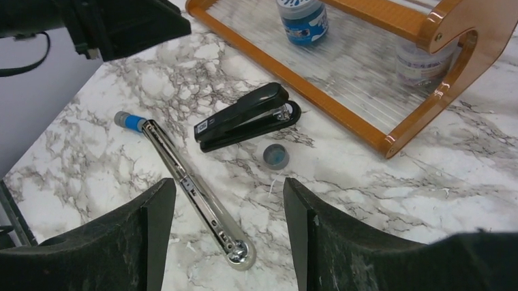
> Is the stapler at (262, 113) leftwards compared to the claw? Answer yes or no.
No
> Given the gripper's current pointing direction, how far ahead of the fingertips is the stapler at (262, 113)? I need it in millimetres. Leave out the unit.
202
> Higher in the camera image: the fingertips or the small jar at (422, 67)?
The small jar at (422, 67)
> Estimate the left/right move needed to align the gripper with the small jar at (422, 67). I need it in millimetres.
right 204
